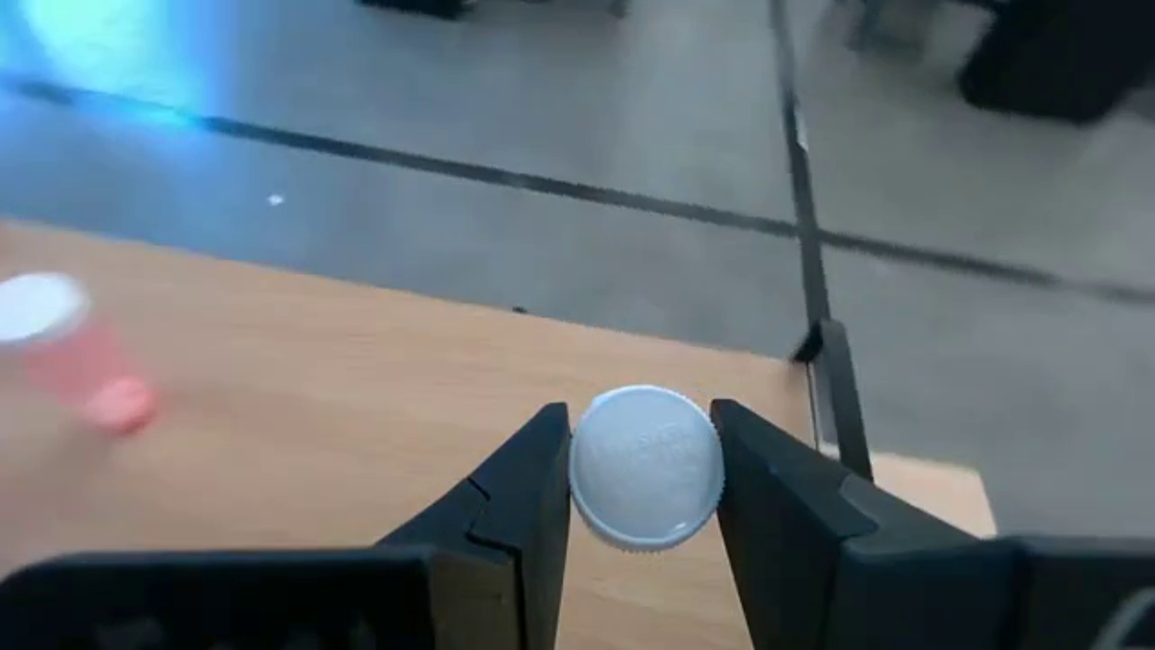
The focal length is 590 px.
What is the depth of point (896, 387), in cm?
153.0
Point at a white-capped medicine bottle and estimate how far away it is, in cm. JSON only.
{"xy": [645, 464], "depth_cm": 9.4}
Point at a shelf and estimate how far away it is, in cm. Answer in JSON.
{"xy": [325, 398], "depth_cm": 23.4}
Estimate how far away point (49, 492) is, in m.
0.198
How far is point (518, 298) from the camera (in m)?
1.565
